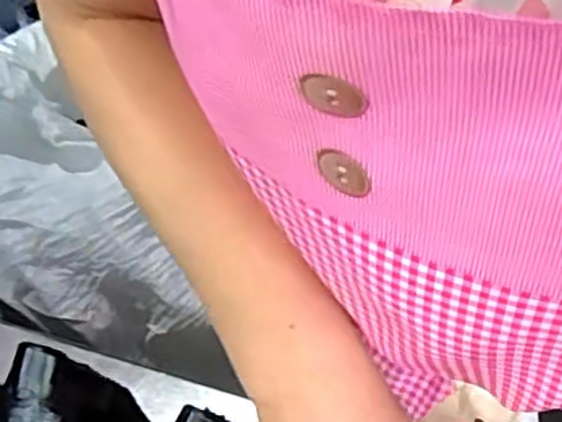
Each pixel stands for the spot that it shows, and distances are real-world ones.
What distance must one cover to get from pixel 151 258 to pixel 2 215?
16.5 centimetres

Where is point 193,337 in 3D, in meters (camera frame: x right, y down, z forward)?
(-0.109, 0.169, 1.016)

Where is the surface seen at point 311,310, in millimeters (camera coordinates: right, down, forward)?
(14, 42, 313)

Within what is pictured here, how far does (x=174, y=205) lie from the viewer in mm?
339

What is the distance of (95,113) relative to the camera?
1.201ft

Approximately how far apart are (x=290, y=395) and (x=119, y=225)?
63.2 centimetres

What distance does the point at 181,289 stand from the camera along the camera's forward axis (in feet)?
3.01

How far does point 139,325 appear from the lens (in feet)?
3.18

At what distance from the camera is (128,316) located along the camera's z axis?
3.142 feet

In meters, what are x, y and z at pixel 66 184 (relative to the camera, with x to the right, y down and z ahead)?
(-0.241, -0.026, 0.968)

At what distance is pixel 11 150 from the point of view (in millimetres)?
1008

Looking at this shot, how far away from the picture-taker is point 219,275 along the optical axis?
328 mm

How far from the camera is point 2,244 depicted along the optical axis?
3.037ft

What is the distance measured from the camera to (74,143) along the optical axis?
976 millimetres

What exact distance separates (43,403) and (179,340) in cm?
57.6
